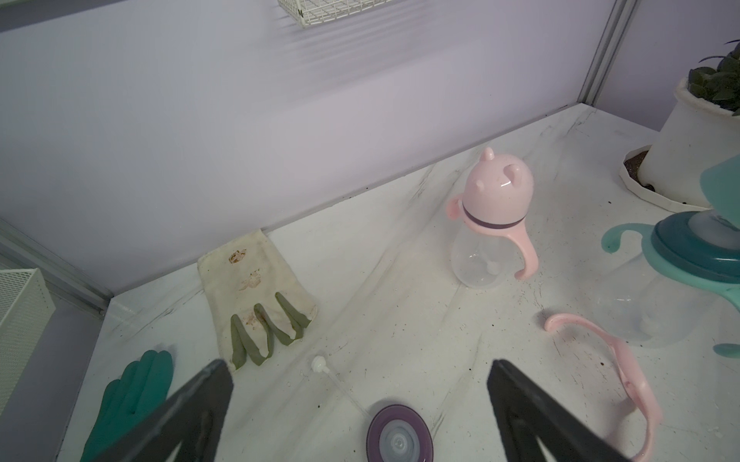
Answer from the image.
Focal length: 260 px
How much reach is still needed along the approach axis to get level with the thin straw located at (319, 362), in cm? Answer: 16.1
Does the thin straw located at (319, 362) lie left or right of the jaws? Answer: left
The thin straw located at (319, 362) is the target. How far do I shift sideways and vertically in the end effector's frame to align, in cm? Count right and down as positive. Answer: (-5.7, 20.7)
